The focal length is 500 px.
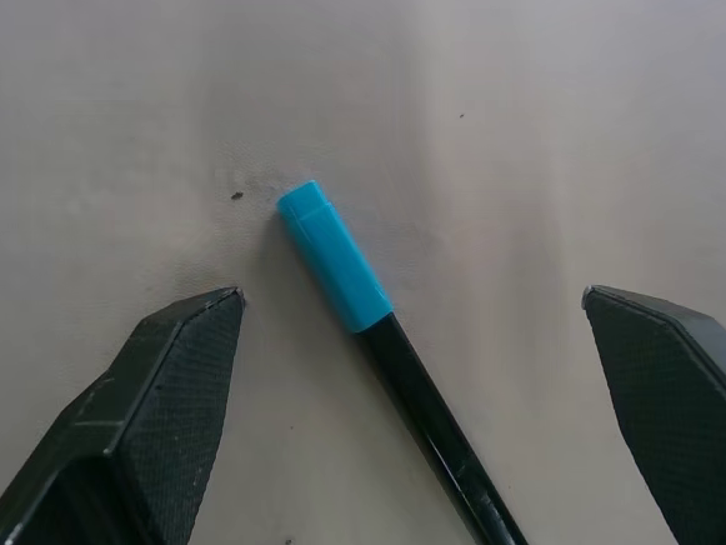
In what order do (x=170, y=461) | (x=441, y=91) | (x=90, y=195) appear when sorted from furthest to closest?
1. (x=441, y=91)
2. (x=90, y=195)
3. (x=170, y=461)

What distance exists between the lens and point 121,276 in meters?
0.100

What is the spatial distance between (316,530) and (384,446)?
0.90 inches

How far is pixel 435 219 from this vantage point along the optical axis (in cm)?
12.0

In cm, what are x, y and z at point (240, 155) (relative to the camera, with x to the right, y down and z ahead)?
(-2.7, -2.6, 11.0)

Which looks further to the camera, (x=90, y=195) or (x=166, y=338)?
(x=90, y=195)

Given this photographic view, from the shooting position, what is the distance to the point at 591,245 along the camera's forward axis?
0.132 meters

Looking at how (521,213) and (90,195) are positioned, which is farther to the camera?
(521,213)

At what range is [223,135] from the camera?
0.109m

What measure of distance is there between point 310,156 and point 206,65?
0.030 m

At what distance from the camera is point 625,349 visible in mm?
83

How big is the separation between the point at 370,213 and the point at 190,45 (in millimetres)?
54

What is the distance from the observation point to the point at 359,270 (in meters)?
0.108

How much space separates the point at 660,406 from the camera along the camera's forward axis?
0.236 ft

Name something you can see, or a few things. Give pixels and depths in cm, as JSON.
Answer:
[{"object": "blue pen", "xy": [387, 344], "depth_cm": 11.2}]

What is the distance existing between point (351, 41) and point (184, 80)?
4.0 cm

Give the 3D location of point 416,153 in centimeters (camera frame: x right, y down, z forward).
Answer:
(1.3, -2.9, 12.0)

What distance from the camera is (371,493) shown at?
0.109m
